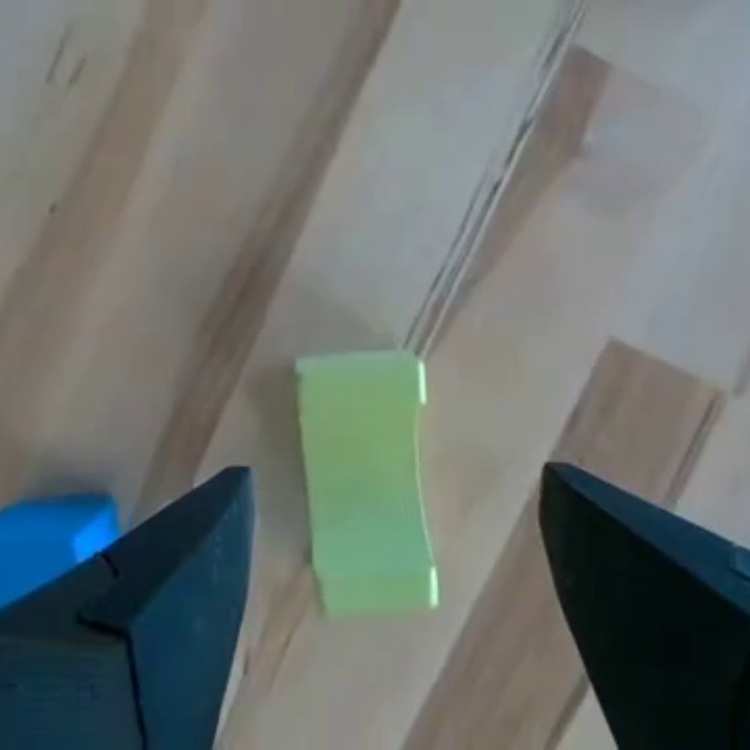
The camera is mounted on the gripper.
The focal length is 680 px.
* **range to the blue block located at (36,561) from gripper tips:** 0.10 m
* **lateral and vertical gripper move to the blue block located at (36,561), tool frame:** left: 0.08 m / down: 0.04 m
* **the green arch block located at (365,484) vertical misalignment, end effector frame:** down: 0.03 m
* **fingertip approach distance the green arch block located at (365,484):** 0.05 m
